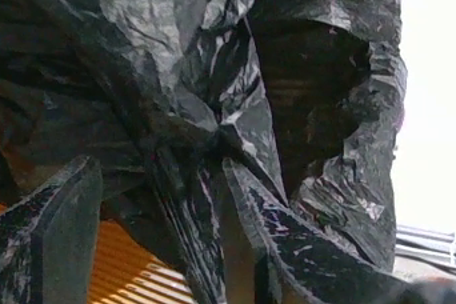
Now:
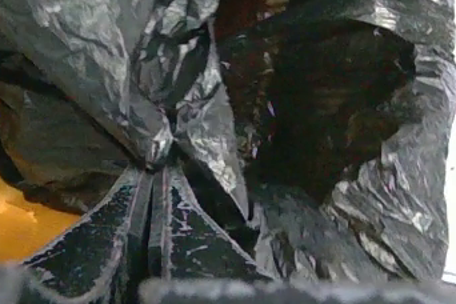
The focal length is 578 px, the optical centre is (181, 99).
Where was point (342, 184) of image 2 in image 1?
[308, 180]
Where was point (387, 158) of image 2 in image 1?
[348, 154]
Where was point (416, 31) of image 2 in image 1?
[368, 29]
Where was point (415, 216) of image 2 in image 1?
[369, 206]
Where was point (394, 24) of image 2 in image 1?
[348, 24]
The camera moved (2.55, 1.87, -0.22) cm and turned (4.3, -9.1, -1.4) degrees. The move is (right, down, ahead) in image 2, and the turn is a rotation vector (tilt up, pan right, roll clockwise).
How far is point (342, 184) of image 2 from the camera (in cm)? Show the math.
Same point in image 1: (308, 180)
Lens distortion: small
With the camera's turn undone = (308, 180) rotated by (-4.3, 9.1, 1.4) degrees = (408, 235)
Shift in x = 408 - 342 = 66 px
Pixels from centre = 408 - 181 = 227 px
Depth = (focal length * move right - pixels from centre * move ahead) / shift = (578 * 2.55 - 227 * (-0.22)) / 66 = (1473.9 - (-49.94)) / 66 = 1523.84 / 66 = 23.1 cm
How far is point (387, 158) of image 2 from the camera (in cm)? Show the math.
Same point in image 1: (348, 154)
Lens distortion: small
With the camera's turn undone = (348, 154) rotated by (-4.3, 9.1, 1.4) degrees = (454, 209)
Shift in x = 454 - 387 = 67 px
Pixels from centre = 454 - 181 = 273 px
Depth = (focal length * move right - pixels from centre * move ahead) / shift = (578 * 2.55 - 273 * (-0.22)) / 67 = (1473.9 - (-60.06)) / 67 = 1533.96 / 67 = 22.9 cm
